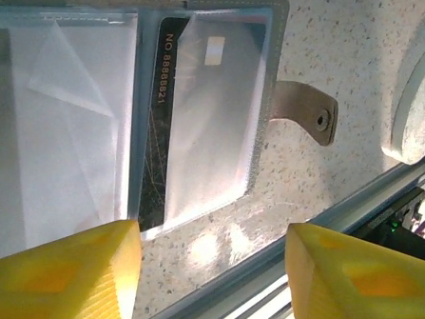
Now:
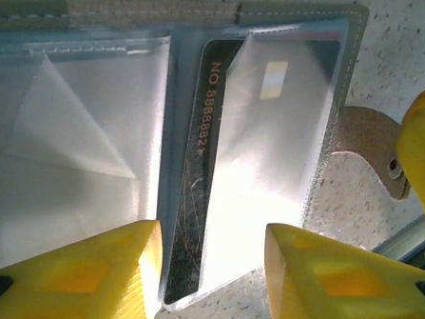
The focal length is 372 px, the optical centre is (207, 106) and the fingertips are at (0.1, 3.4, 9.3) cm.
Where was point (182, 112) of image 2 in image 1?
[146, 70]
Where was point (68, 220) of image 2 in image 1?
[67, 146]
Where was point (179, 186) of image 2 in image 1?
[146, 129]
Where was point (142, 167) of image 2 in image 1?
[119, 109]
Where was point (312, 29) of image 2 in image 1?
[242, 14]
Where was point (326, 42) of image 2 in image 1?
[254, 24]
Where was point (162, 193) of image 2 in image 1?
[133, 134]
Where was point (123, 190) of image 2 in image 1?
[106, 126]
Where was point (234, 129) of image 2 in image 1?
[186, 87]
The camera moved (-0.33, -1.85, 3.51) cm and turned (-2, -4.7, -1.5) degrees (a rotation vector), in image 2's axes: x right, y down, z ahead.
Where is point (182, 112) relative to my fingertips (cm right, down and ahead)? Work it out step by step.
Same point in image 1: (146, 70)
Lens distortion: small
With the camera's turn undone = (146, 70) rotated by (2, 4.7, 1.5) degrees = (178, 56)
Disparity in y = 56 - 112 = -56 px
Pixels from centre = 56 - 106 = -50 px
Depth = (focal length * move down - pixels from centre * move ahead) / disparity = (372 * (-1.85) - (-50) * 3.51) / (-56) = (-688.2 - (-175.5)) / (-56) = -512.7 / (-56) = 9.2 cm
Right of the camera = (x - centre x) * depth / focal length = (182 - 207) * 9.2 / 372 = -0.6 cm
Down from the camera = (y - centre y) * depth / focal length = (112 - 106) * 9.2 / 372 = 0.1 cm
Offset = (right, down, depth) - fingertips = (-0.6, 0.1, 9.2) - (0.1, 3.4, 9.3) = (-0.7, -3.3, -0.1) cm
Would closing now pinch that exact spot? no
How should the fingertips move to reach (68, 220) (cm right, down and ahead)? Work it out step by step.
Same point in image 1: (67, 146)
Lens distortion: small
With the camera's turn undone = (67, 146) rotated by (2, 4.7, 1.5) degrees = (100, 129)
Disparity in y = 129 - 220 = -91 px
Pixels from centre = 129 - 106 = 23 px
Depth = (focal length * move down - pixels from centre * move ahead) / disparity = (372 * (-1.85) - 23 * 3.51) / (-91) = (-688.2 - 80.73) / (-91) = -768.93 / (-91) = 8.4 cm
Right of the camera = (x - centre x) * depth / focal length = (68 - 207) * 8.4 / 372 = -3.1 cm
Down from the camera = (y - centre y) * depth / focal length = (220 - 106) * 8.4 / 372 = 2.6 cm
Offset = (right, down, depth) - fingertips = (-3.1, 2.6, 8.4) - (0.1, 3.4, 9.3) = (-3.2, -0.8, -0.9) cm
Would closing now pinch that exact spot? maybe
